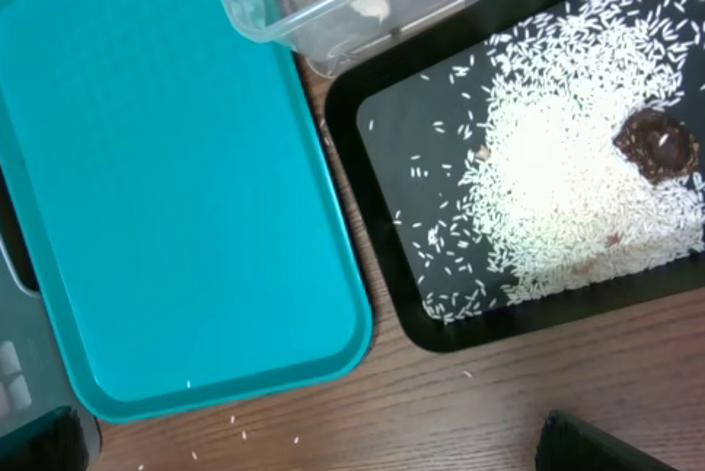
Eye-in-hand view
Longest side of the brown food scrap located at x=654, y=140 — how long? Answer: approximately 4.3 cm
Estimate the distance between the camera and the brown food scrap located at x=654, y=140. Answer: approximately 25.1 cm
